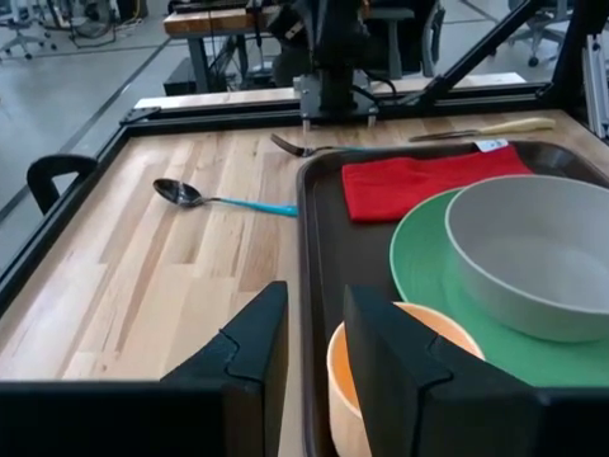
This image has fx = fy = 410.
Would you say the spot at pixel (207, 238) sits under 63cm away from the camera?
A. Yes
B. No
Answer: A.
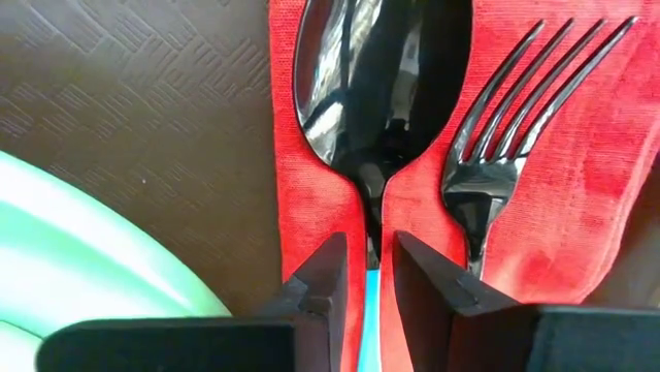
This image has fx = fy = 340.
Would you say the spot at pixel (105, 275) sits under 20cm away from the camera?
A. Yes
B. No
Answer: A.
